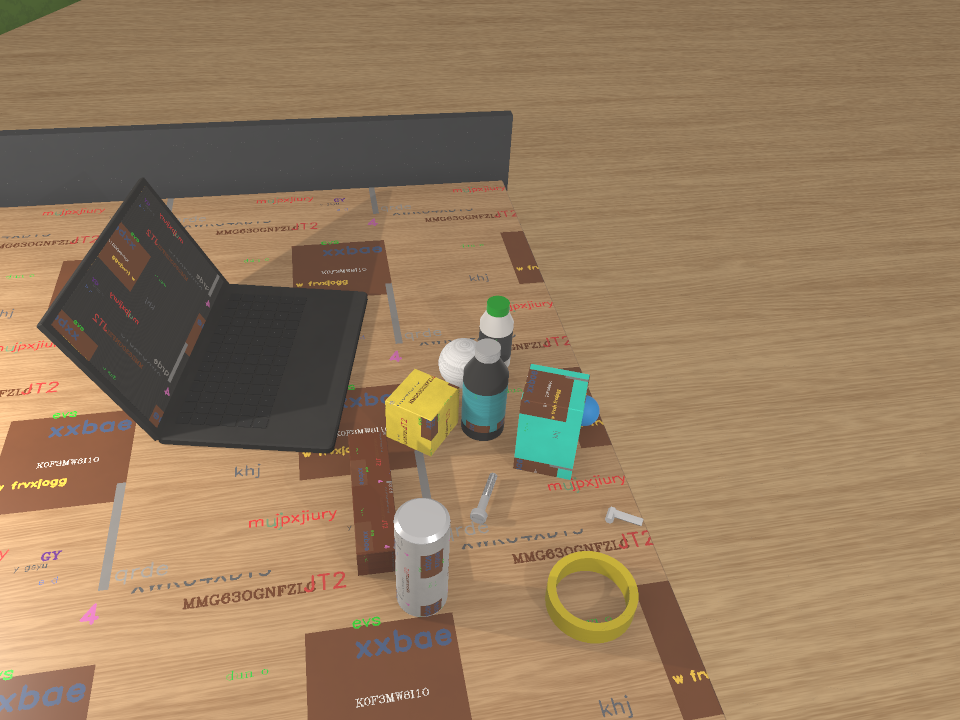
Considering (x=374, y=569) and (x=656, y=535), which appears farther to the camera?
(x=656, y=535)

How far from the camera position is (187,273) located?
1118mm

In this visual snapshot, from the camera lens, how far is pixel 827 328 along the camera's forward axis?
7.520ft

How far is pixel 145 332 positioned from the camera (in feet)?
3.292

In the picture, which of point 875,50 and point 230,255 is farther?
point 875,50

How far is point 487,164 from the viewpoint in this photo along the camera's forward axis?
146.9 cm

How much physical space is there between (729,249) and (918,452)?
2.914 ft

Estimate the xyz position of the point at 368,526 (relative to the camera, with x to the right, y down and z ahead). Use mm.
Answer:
(-119, 177, 858)

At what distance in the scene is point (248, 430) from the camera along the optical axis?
988 millimetres

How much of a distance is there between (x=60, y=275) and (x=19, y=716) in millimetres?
699

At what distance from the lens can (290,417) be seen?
1.008 m

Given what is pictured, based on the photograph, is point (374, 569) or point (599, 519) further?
point (599, 519)

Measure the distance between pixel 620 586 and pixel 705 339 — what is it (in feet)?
4.860

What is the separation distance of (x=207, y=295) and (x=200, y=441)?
10.31 inches

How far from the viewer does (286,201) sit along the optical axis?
1.407 metres

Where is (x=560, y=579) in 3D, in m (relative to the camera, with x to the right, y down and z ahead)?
(0.086, 0.235, 0.862)

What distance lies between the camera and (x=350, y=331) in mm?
1136
